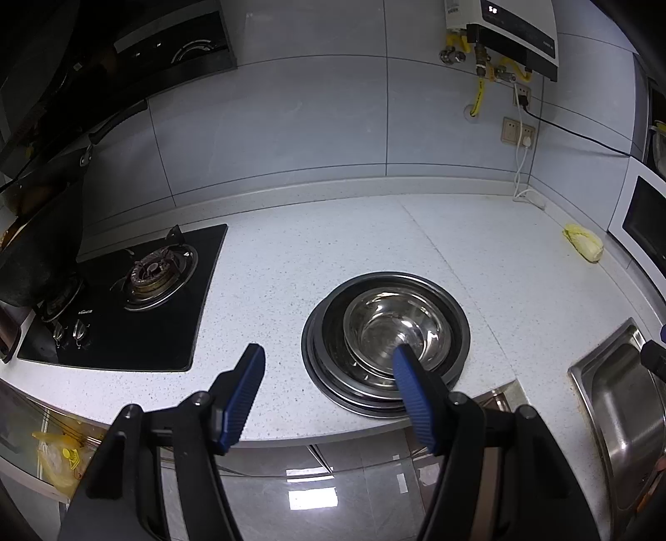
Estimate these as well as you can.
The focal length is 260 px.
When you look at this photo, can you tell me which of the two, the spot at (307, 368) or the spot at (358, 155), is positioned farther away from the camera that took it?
The spot at (358, 155)
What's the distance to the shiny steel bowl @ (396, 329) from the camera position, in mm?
326 millimetres
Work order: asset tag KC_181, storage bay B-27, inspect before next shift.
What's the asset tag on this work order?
KC_181
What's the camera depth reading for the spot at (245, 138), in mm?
524 millimetres
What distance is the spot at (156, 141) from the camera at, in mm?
466 millimetres
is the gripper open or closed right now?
The gripper is open.
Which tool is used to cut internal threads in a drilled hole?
A tap
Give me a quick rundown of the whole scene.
It's a kitchen corner with a white speckled counter and grey tiled walls. A black gas hob with a wok sits on the left, nested metal bowls are in the middle, and a steel sink and a white appliance are on the right. A white wall unit with yellow pipes hangs above, and a two-fingered gripper reaches in from the bottom.
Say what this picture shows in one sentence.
A wide-angle view of a kitchen counter with nested metal bowls, a gas hob on the left and a sink on the right, with two black gripper fingers in the foreground.
